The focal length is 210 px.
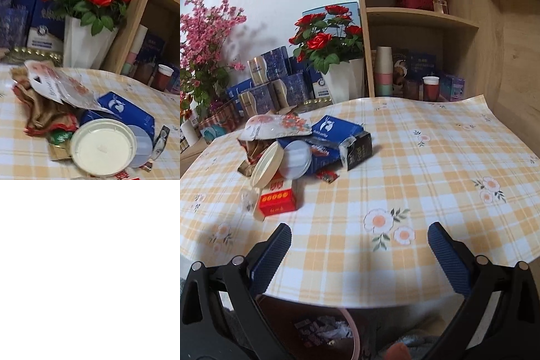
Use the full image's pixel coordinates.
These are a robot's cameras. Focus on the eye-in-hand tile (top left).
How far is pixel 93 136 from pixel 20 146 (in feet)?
0.37

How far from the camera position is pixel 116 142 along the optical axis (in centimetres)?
28.5

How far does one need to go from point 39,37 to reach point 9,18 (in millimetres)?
160

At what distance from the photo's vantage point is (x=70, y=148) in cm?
27.9

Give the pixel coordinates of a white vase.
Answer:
(86, 32)

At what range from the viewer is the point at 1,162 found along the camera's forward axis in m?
0.25

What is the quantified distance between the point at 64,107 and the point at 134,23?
1.360ft

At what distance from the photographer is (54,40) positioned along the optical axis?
850mm

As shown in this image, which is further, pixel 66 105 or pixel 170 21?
pixel 170 21

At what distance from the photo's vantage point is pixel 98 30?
1.787ft

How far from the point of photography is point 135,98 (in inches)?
24.16

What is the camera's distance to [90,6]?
554 millimetres

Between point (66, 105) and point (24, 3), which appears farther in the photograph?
point (24, 3)

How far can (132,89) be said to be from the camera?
0.67m

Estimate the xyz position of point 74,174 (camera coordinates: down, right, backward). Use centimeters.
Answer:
(11.9, -2.1, -27.3)

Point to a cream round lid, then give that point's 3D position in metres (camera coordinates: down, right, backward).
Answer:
(102, 147), at (0.080, 0.018, -0.282)

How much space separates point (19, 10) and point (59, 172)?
0.64m

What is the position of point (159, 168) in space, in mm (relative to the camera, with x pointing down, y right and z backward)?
(139, 135, -350)

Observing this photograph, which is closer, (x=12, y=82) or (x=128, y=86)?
(x=12, y=82)

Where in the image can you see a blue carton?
[128,112]
